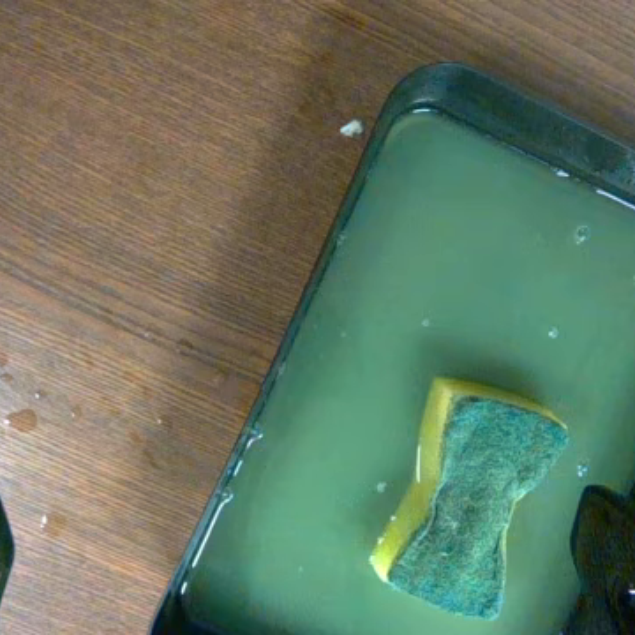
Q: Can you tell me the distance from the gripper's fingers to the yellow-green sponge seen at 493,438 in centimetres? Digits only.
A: 16.6
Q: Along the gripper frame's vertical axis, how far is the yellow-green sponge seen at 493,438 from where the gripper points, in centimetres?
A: 7.8 down
